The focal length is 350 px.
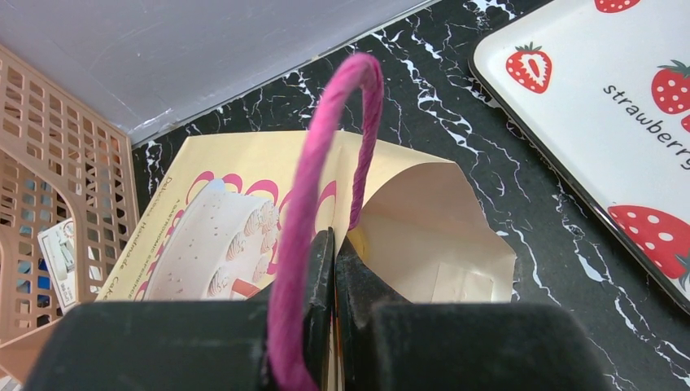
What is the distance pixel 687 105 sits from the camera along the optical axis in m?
0.333

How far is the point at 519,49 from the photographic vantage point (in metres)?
0.396

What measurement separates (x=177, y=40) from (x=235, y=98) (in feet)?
0.317

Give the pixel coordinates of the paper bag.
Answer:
(244, 160)

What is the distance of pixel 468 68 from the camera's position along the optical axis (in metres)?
0.407

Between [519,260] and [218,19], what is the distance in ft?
1.345

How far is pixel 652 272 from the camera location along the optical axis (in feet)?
0.907

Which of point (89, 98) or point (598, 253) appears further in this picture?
point (89, 98)

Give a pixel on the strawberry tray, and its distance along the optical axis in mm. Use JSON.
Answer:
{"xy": [586, 122], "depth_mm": 348}

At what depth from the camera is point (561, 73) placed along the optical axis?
37.3cm

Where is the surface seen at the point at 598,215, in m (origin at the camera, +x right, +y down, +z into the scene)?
(0.227, 0.014, 0.304)

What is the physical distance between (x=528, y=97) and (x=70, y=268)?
51.1cm

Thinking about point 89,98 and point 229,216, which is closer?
point 229,216

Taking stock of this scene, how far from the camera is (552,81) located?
1.222ft

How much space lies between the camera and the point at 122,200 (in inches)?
16.54

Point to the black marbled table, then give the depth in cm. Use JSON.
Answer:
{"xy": [554, 270], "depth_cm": 30.8}

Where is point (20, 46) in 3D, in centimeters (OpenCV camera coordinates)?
(-32.4, -15.5, 35.4)

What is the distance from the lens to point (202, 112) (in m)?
0.478

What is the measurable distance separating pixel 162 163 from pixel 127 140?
0.072 meters

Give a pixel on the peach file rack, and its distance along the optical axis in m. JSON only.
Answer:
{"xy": [50, 163], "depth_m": 0.337}

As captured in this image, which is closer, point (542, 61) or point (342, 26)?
point (542, 61)
